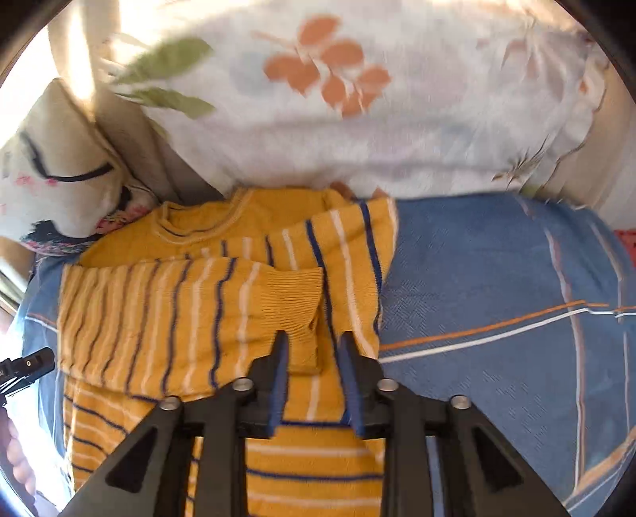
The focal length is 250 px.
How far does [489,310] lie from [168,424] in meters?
0.210

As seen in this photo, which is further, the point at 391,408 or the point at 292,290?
the point at 292,290

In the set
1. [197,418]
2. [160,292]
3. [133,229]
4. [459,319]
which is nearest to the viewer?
[197,418]

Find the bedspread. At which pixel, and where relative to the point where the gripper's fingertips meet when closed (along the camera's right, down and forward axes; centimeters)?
(497,298), offset (14.9, -1.5, 2.9)

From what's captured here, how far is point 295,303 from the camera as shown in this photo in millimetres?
160

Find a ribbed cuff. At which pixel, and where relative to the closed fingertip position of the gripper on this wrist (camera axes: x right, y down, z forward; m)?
(294,302), offset (-0.014, -0.017, 0.031)

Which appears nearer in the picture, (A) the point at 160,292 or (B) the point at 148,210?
(A) the point at 160,292

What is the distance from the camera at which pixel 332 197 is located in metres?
0.203

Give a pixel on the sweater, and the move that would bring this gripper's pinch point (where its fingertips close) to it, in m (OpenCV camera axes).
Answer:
(167, 318), offset (-0.120, 0.001, 0.040)

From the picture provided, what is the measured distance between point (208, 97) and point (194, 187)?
182mm

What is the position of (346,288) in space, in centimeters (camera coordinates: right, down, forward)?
(2.1, 1.0, 15.3)

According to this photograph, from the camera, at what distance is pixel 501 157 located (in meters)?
0.152

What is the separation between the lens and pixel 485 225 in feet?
0.633

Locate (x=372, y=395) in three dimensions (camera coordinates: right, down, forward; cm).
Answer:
(2.0, 4.2, 7.4)

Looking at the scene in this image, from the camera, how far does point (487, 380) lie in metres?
0.131

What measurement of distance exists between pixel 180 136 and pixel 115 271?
6.61 inches

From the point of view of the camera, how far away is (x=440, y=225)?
200 mm

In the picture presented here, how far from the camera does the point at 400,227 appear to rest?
20.4 centimetres

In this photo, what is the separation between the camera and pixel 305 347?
0.152 meters

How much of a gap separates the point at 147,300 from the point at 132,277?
4.2cm
